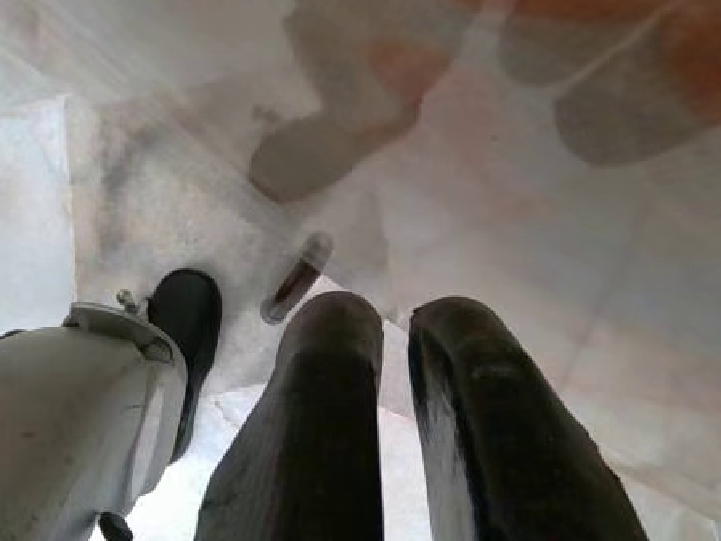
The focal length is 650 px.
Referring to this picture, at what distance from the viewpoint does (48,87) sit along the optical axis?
2.055 feet

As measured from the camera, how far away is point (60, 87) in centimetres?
62.8

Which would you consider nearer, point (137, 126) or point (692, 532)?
point (137, 126)

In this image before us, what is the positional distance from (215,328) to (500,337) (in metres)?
0.594

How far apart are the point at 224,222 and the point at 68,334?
398 mm

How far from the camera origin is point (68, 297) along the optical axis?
642mm

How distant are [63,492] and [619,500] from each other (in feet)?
0.520

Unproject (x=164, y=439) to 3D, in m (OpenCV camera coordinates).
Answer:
(-0.112, 0.095, 0.361)

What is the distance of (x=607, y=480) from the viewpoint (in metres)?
0.077

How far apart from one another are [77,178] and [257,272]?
0.200 metres

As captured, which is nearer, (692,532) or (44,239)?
(44,239)

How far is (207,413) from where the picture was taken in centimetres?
67.1

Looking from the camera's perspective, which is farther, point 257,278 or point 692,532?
point 692,532

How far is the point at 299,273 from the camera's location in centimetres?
63.3

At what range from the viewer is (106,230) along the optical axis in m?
0.643

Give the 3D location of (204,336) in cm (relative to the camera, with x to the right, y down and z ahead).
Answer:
(-15.5, 6.4, 63.2)

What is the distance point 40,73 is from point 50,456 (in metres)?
0.553

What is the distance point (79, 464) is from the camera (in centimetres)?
19.6

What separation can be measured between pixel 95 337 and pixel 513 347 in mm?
244

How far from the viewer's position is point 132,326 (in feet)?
1.049

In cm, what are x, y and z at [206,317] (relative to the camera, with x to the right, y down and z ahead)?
(-15.3, 4.5, 63.1)
